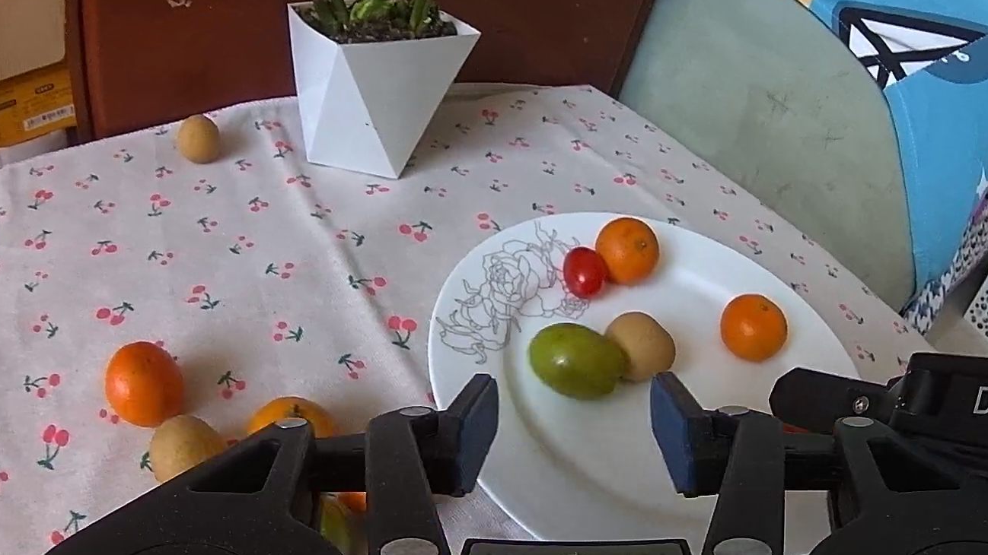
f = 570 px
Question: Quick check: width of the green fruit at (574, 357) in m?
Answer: Looks like 0.036 metres.

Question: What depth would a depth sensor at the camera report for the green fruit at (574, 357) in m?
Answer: Maybe 0.210 metres.

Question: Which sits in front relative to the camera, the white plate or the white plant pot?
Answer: The white plate, I think.

